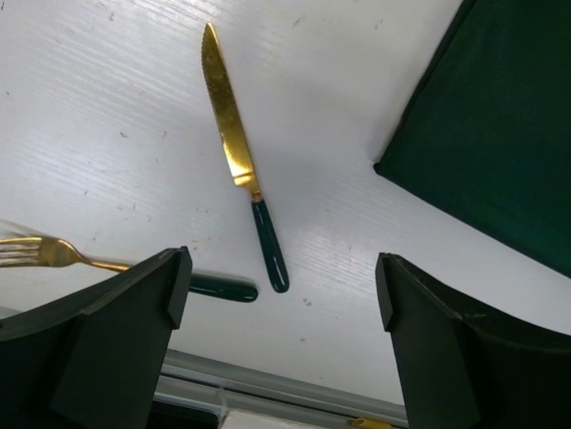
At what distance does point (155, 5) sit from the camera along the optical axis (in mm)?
230

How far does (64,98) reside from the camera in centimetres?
24.5

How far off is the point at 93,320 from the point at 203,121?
0.628 feet

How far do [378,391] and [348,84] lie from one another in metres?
0.294

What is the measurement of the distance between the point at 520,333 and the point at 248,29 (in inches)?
8.87

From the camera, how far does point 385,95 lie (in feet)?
0.872

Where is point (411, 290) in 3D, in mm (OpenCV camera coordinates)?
(36, 22, 111)

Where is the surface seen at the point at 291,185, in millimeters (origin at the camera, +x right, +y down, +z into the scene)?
(4, -21, 285)

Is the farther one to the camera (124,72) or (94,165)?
(94,165)

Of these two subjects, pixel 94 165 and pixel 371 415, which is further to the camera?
pixel 371 415

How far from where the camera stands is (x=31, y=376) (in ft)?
0.225

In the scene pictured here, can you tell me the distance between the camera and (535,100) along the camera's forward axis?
0.270 m

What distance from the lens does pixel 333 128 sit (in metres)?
0.271

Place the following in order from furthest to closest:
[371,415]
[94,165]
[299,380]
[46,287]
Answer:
[371,415], [299,380], [46,287], [94,165]

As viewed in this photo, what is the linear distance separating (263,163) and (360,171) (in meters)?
0.070

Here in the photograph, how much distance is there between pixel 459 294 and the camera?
10.0 cm

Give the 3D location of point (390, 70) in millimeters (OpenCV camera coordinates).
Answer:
(70, -96, 259)

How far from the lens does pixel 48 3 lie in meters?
0.224

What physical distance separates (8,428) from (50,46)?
231 millimetres

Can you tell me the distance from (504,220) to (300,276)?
0.168 meters

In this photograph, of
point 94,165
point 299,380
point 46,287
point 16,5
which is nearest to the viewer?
point 16,5

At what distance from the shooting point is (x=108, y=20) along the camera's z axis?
230mm
